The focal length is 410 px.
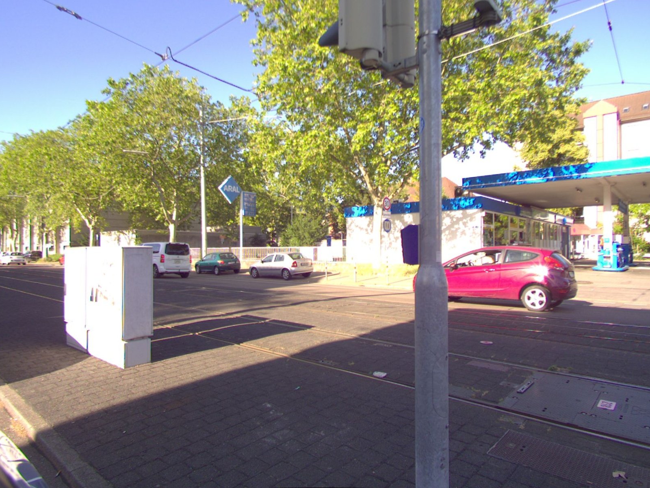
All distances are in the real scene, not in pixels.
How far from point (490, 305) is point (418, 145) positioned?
30.4 feet

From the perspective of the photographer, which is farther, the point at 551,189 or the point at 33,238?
the point at 33,238

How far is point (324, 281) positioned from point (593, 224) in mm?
44806

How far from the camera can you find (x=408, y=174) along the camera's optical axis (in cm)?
1999

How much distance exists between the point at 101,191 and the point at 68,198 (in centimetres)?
1014

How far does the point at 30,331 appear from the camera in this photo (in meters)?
6.92

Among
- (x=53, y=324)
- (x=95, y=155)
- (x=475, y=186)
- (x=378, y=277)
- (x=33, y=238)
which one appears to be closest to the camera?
(x=53, y=324)

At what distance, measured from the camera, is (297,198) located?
56.5 meters

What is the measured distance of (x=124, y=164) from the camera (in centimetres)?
3092

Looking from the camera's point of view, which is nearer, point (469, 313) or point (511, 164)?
point (469, 313)

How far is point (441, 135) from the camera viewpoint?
6.19 ft

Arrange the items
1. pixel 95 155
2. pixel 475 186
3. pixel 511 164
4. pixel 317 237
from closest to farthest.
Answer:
pixel 475 186
pixel 95 155
pixel 317 237
pixel 511 164

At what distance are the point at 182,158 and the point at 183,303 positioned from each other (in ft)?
94.3

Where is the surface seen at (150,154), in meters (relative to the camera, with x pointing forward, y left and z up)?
(30.42, 13.18, 6.54)

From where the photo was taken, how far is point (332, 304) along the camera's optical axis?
9936 mm

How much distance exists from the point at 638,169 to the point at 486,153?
21.0 feet

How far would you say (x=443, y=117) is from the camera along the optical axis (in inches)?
74.8

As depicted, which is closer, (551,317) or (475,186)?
(551,317)

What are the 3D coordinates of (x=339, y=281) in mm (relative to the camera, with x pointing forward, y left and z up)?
(19915, -682, -1780)

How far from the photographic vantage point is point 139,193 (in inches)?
1454

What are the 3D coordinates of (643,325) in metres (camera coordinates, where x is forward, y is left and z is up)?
(6.90, -5.39, -1.35)

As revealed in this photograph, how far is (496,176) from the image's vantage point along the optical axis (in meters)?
22.0

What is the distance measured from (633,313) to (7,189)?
61341 millimetres
